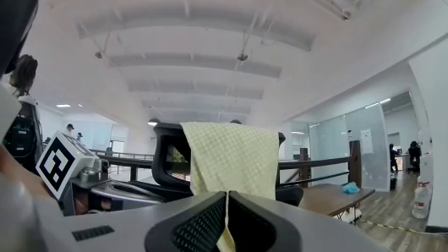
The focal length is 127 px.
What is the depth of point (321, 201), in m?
0.80
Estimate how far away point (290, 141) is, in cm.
412.9
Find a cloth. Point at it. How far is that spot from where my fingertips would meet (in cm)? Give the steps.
Where the fingertips would meet: pixel (221, 189), depth: about 10.7 cm
Cloth: pixel (233, 156), depth: about 17.2 cm
Forward = object depth - fingertip depth = 17.2 - 10.7 = 6.5 cm
Right of the fingertips: about 1.1 cm
Down from the fingertips: about -1.6 cm
Straight-line distance = sqrt(forward^2 + right^2 + down^2) = sqrt(6.5^2 + 1.1^2 + (-1.6)^2) = 6.8 cm
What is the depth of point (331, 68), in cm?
202.5
